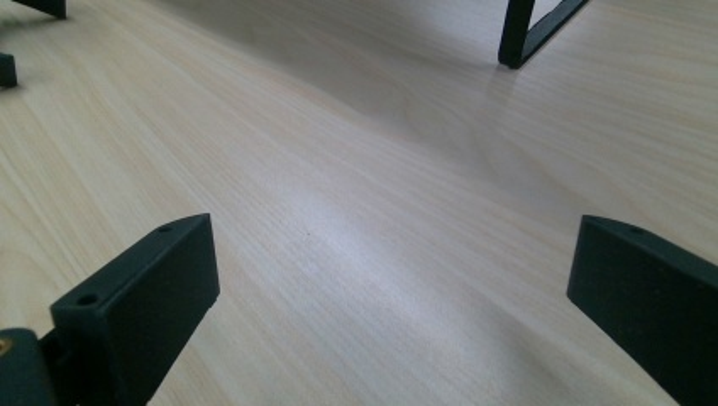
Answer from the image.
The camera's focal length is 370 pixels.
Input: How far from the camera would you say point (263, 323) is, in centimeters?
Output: about 14.8 cm
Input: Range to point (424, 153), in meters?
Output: about 0.216 m
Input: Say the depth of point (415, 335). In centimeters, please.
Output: about 14.4 cm
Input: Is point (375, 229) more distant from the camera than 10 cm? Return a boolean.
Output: true
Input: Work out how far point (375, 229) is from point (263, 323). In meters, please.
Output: about 0.066 m
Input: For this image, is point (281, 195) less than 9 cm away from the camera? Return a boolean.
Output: false
